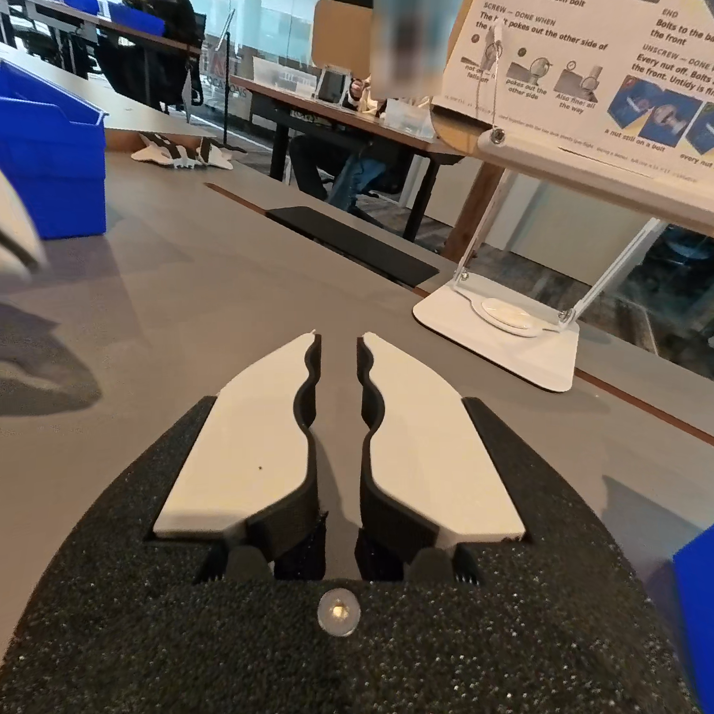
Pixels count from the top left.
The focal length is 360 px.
From the viewpoint of this photo, the blue bins at pixel <30, 136> is 9.8 inches away.
From the viewpoint of this photo, the spot at pixel <568, 467> is 10.2 inches away.
From the viewpoint of this photo, the white stand at pixel <512, 342> is 15.4 inches away.
From the viewpoint of this photo, the spot at pixel <548, 708> is 1.6 inches away.
From the viewpoint of this photo, the spot at pixel <203, 155> is 23.8 inches away.
